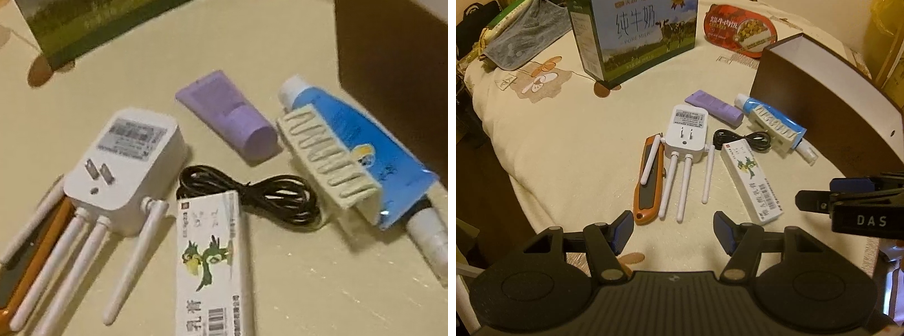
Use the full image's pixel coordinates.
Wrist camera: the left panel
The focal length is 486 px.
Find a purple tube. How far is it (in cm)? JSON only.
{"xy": [227, 112], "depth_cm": 33.5}
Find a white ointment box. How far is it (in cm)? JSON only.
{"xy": [215, 290], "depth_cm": 26.3}
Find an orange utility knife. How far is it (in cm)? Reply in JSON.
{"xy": [21, 284], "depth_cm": 30.3}
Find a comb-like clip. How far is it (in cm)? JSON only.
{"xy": [330, 160], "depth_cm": 27.4}
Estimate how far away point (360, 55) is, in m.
0.308
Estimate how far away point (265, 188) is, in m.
0.301
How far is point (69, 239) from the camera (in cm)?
31.5
